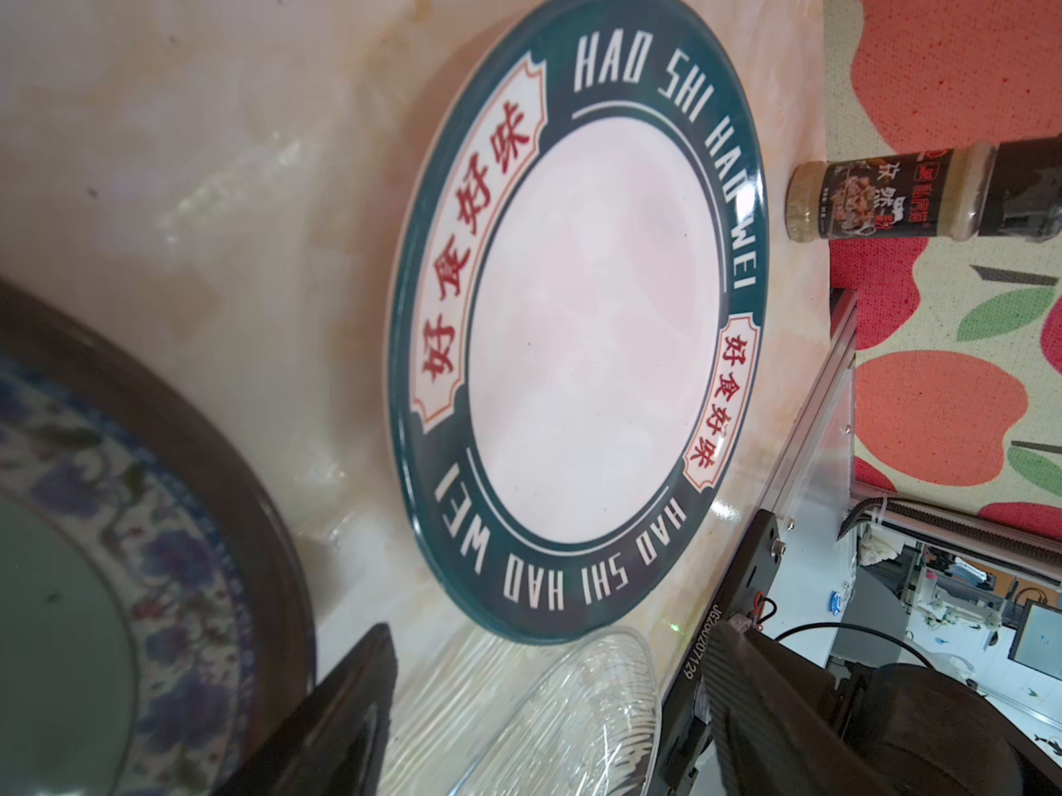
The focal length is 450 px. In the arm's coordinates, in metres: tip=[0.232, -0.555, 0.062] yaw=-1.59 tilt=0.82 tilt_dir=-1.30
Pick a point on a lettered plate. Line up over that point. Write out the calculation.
Lettered plate: at (577, 313)
Going straight down, the gripper lands at: (482, 585)
Gap right in the image ≈ 0.047 m
Gap up in the image ≈ 0.060 m
Image right, in the arm's axes = (cos(yaw), sin(yaw)) = (cos(-1.59), sin(-1.59)) = (-0.019, -1.000)
Image up, in the arm's axes = (-sin(yaw), cos(yaw)) = (1.000, -0.019)
Move = gap right · image right + gap up · image up = 0.047 · (-0.019, -1.000) + 0.060 · (1.000, -0.019) = (0.059, -0.048) m
New position = tip + move = (0.232, -0.555) + (0.059, -0.048) = (0.291, -0.603) m
Length of the move = √(0.059² + (-0.048)²) = 0.076 m
Lined up before the move (within 0.02 m)? 0.076 ≥ 0.02, so no
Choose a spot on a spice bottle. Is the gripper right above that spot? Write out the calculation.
Spice bottle: at (984, 189)
Going straight down, the gripper lands at: (482, 585)
Gap right in the image ≈ 0.223 m
Gap up in the image ≈ 0.102 m
Image right, in the arm's axes = (cos(yaw), sin(yaw)) = (cos(-1.59), sin(-1.59)) = (-0.019, -1.000)
Image up, in the arm's axes = (-sin(yaw), cos(yaw)) = (1.000, -0.019)
Move = gap right · image right + gap up · image up = 0.223 · (-0.019, -1.000) + 0.102 · (1.000, -0.019) = (0.098, -0.225) m
New position = tip + move = (0.232, -0.555) + (0.098, -0.225) = (0.330, -0.780) m
Length of the move = √(0.098² + (-0.225)²) = 0.245 m
Lined up (within 0.02 m)? 0.245 ≥ 0.02, so no
